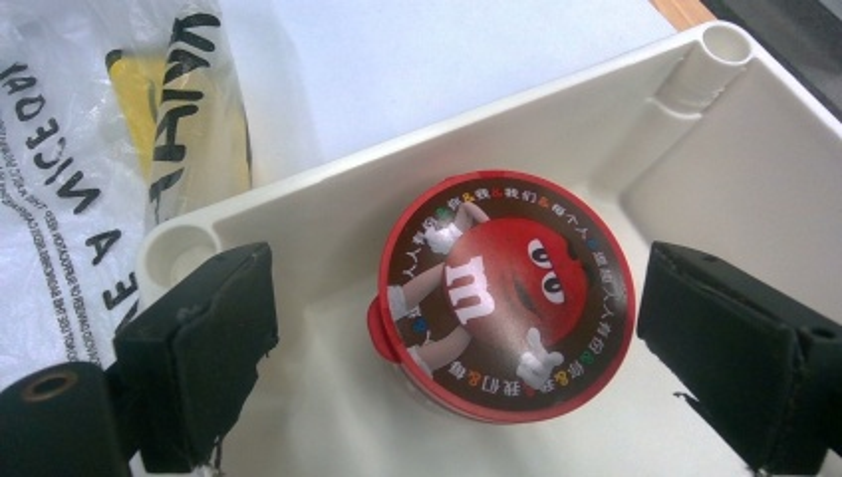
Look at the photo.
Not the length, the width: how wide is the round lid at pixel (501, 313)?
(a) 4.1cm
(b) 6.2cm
b
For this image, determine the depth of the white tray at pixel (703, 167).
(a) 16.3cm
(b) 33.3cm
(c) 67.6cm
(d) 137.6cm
a
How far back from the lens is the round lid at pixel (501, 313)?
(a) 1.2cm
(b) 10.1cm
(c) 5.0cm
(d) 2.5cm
b
